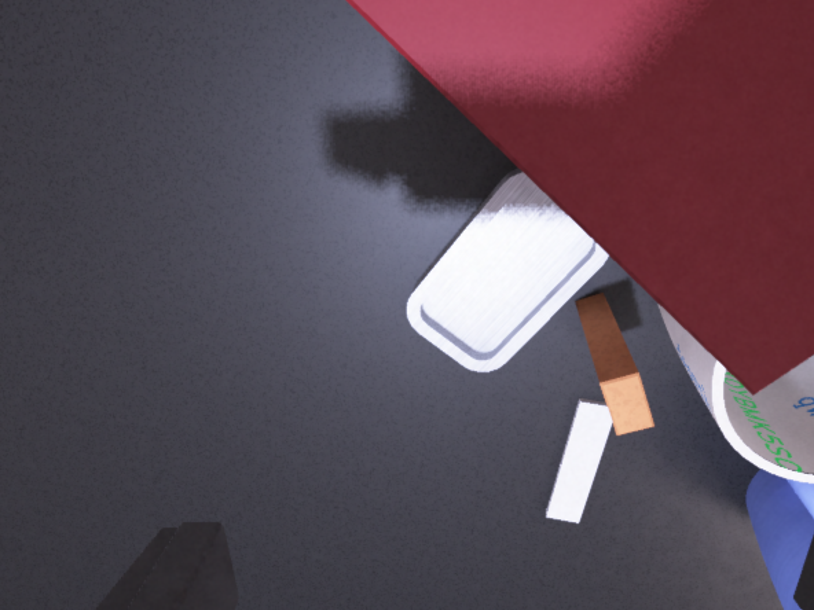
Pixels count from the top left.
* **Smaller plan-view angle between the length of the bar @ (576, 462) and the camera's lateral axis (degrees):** 84
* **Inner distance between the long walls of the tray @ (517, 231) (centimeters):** 4.3
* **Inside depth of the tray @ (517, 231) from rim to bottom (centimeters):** 0.8
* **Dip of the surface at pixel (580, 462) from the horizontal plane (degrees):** 0
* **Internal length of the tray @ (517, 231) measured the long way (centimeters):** 7.9
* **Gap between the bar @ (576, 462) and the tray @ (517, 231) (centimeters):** 4.7
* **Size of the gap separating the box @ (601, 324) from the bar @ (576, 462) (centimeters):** 3.2
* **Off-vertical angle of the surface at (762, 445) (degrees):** 0
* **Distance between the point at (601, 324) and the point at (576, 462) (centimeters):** 9.9
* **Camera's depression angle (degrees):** 65
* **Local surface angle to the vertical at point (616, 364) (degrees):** 0
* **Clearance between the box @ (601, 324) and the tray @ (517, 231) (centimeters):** 0.8
